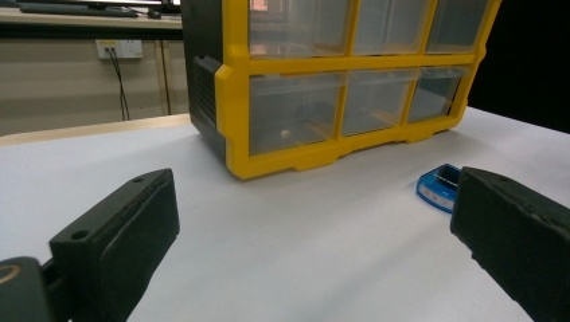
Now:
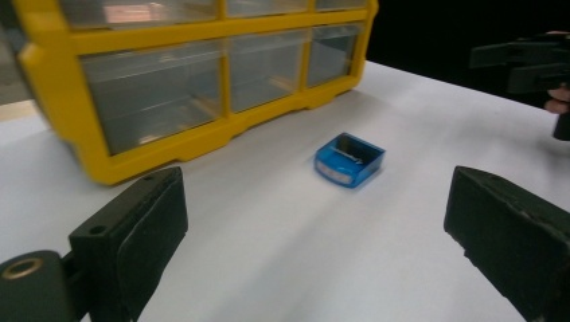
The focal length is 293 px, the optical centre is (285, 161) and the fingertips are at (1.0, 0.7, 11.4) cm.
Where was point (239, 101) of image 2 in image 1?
[348, 127]
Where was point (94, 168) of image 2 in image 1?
[236, 163]
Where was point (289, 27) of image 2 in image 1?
[400, 66]
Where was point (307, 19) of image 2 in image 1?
[417, 60]
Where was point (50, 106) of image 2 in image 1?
[223, 111]
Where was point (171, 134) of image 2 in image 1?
[291, 147]
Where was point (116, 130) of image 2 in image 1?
[254, 137]
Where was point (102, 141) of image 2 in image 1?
[247, 143]
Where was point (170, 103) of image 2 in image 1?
[289, 124]
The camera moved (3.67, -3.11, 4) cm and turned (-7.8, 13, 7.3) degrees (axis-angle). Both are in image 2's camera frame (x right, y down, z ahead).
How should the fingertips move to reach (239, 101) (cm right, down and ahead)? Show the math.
In image 1: (348, 127)
Lens distortion: small
Corrected for the turn = (348, 127) rotated by (7.8, -13, -7.3) degrees = (274, 83)
Parallax in x = 274 - 239 = 35 px
Pixels from centre = 274 - 285 = -11 px
Depth = (focal length * move right - pixels from centre * move ahead) / parallax = (293 * 3.67 - (-11) * 4) / 35 = (1075.31 - (-44)) / 35 = 1119.31 / 35 = 32.0 cm
Right of the camera = (x - centre x) * depth / focal length = (239 - 285) * 32.0 / 293 = -5.0 cm
Down from the camera = (y - centre y) * depth / focal length = (101 - 161) * 32.0 / 293 = -6.6 cm
Offset = (right, down, depth) - fingertips = (-5.0, -6.6, 32.0) - (1.0, 0.7, 11.4) = (-6.0, -7.3, 20.6) cm
Would the fingertips close on that exact spot? no
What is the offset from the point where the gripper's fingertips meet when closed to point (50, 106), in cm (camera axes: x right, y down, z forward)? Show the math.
In image 1: (223, 111)
Lens distortion: small
Corrected for the turn = (223, 111) rotated by (7.8, -13, -7.3) degrees = (136, 77)
Parallax in x = 136 - 50 = 86 px
Pixels from centre = 136 - 285 = -149 px
Depth = (focal length * move right - pixels from centre * move ahead) / parallax = (293 * 3.67 - (-149) * 4) / 86 = (1075.31 - (-596)) / 86 = 1671.31 / 86 = 19.4 cm
Right of the camera ≈ -15.7 cm
Down from the camera ≈ -3.7 cm
Offset = (right, down, depth) - fingertips = (-15.7, -3.7, 19.4) - (1.0, 0.7, 11.4) = (-16.7, -4.4, 8.0) cm
Would the fingertips close on that exact spot? no
